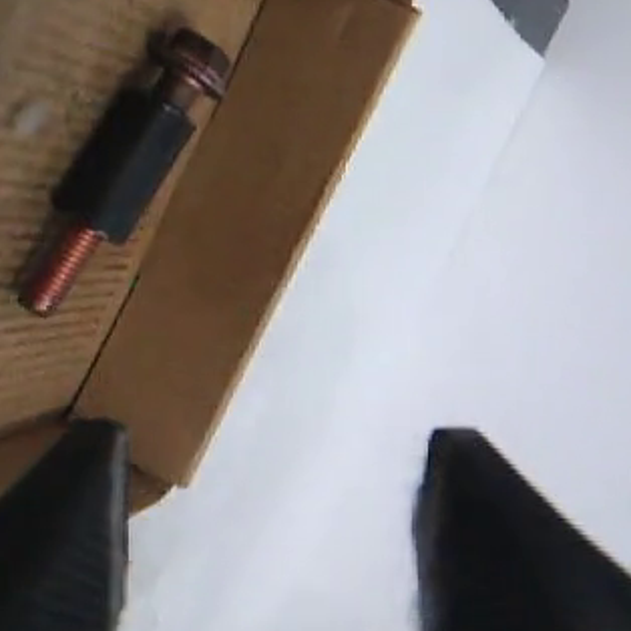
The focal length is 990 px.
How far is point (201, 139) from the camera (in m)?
0.27
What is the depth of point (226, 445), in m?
0.45
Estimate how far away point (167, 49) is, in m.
0.23
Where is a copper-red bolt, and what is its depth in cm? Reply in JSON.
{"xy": [49, 282], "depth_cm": 22.4}
